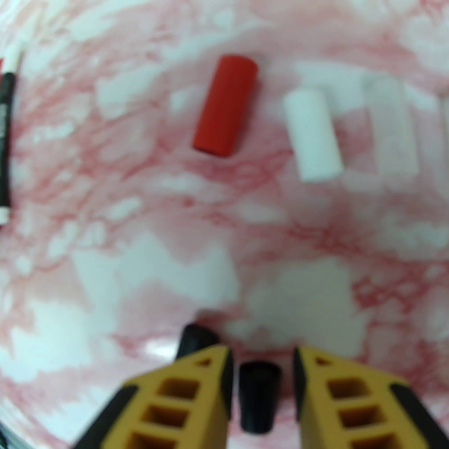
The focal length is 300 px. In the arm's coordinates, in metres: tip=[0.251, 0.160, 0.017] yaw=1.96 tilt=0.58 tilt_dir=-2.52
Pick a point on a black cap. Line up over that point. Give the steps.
Black cap: at (260, 378)
Where the gripper would land: (276, 345)
Offset right in the picture ≈ -0.005 m
Offset up in the picture ≈ -0.011 m
Picture right, in the arm's axes = (cos(yaw), sin(yaw)) = (cos(1.96), sin(1.96)) = (-0.379, 0.925)
Picture up, in the arm's axes = (-sin(yaw), cos(yaw)) = (-0.925, -0.379)
Move = offset right * picture right + offset up * picture up = -0.005 * (-0.379, 0.925) + (-0.011) * (-0.925, -0.379) = (0.012, 0.000) m
New position = tip + move = (0.251, 0.160) + (0.012, 0.000) = (0.263, 0.160) m
Distance to move = sqrt(0.012^2 + 0.000^2) = 0.012 m
Lined up before moving (within 0.02 m)? 0.012 < 0.02, so yes
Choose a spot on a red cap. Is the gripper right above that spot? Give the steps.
Red cap: at (225, 110)
Where the gripper would land: (276, 345)
Offset right in the picture ≈ -0.016 m
Offset up in the picture ≈ 0.087 m
Picture right, in the arm's axes = (cos(yaw), sin(yaw)) = (cos(1.96), sin(1.96)) = (-0.379, 0.925)
Picture up, in the arm's axes = (-sin(yaw), cos(yaw)) = (-0.925, -0.379)
Move = offset right * picture right + offset up * picture up = -0.016 * (-0.379, 0.925) + 0.087 * (-0.925, -0.379) = (-0.074, -0.048) m
New position = tip + move = (0.251, 0.160) + (-0.074, -0.048) = (0.177, 0.112) m
Distance to move = sqrt((-0.074)^2 + (-0.048)^2) = 0.088 m
Lined up (within 0.02 m)? 0.088 >= 0.02, so no
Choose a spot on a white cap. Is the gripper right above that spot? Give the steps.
White cap: at (308, 119)
Where the gripper would land: (276, 345)
Offset right in the picture ≈ 0.012 m
Offset up in the picture ≈ 0.080 m
Picture right, in the arm's axes = (cos(yaw), sin(yaw)) = (cos(1.96), sin(1.96)) = (-0.379, 0.925)
Picture up, in the arm's axes = (-sin(yaw), cos(yaw)) = (-0.925, -0.379)
Move = offset right * picture right + offset up * picture up = 0.012 * (-0.379, 0.925) + 0.080 * (-0.925, -0.379) = (-0.079, -0.019) m
New position = tip + move = (0.251, 0.160) + (-0.079, -0.019) = (0.172, 0.141) m
Distance to move = sqrt((-0.079)^2 + (-0.019)^2) = 0.081 m
Lined up (within 0.02 m)? 0.081 >= 0.02, so no
